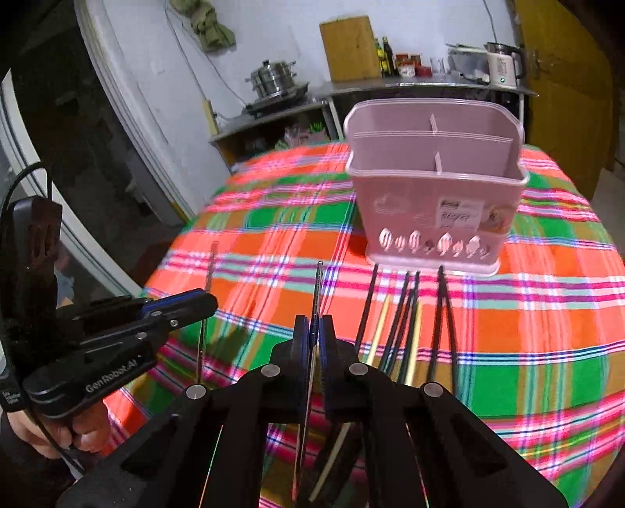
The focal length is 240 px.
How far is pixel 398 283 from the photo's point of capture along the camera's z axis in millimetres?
219

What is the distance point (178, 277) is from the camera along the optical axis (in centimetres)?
33.3

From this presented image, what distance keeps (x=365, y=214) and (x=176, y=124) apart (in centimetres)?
129.3

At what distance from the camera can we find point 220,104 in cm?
123.0

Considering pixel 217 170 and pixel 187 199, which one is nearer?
pixel 187 199

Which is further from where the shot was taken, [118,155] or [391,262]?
[118,155]

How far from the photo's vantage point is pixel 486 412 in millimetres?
117

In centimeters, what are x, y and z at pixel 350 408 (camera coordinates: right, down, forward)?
(1.3, 4.6, 6.5)

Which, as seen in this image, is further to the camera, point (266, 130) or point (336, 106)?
point (266, 130)

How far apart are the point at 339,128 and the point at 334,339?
1216 millimetres

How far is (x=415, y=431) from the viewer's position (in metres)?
0.058

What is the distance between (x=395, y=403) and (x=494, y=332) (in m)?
0.161

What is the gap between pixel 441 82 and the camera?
76.1 centimetres

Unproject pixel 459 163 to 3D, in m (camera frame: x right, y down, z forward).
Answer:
(0.125, -0.083, 0.162)

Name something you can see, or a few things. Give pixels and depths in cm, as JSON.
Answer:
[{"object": "pink plastic utensil basket", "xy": [433, 195], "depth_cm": 15.5}]

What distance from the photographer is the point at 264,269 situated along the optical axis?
28.3cm

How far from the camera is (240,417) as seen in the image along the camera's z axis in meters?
0.056

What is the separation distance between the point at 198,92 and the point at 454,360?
158.5 cm
